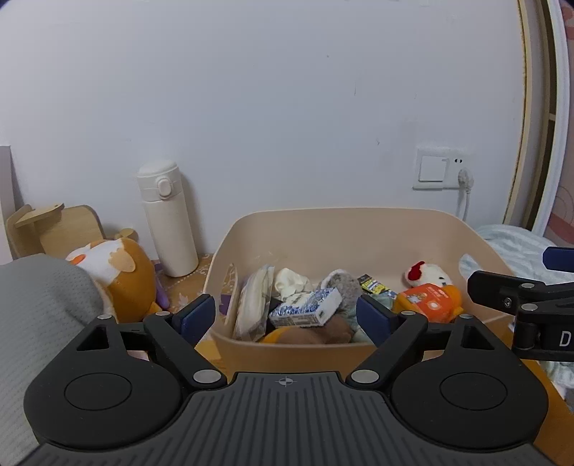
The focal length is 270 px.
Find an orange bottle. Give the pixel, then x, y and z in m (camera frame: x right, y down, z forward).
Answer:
(429, 301), at (0.154, 0.071, 0.256)

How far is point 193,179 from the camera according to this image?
0.406 meters

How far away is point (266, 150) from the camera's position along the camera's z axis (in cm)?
40.7

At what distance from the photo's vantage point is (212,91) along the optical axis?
1.134ft

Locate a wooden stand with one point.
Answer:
(54, 229)

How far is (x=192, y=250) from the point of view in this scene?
0.415 m

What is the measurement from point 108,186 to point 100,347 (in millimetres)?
400

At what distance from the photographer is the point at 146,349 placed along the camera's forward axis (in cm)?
8.6

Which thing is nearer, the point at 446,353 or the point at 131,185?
the point at 446,353

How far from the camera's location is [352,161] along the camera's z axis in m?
0.443

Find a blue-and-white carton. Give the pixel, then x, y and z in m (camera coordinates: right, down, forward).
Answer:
(305, 310), at (0.017, 0.069, 0.243)

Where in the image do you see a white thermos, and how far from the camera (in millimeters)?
[169,218], 361 millimeters

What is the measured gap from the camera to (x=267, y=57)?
33.5 centimetres

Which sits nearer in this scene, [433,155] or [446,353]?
[446,353]

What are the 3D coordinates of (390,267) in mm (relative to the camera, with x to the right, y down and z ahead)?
(151, 47, 370)

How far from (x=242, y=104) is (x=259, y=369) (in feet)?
1.153

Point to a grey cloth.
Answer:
(36, 312)

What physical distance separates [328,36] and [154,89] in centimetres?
27.9

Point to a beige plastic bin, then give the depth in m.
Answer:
(344, 229), 0.346 m

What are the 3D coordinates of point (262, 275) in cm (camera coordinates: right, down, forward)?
(-2.8, 4.5, 30.3)

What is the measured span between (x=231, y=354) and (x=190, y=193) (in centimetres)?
31.0

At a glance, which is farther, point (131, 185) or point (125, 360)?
point (131, 185)

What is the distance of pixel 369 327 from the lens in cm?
12.0
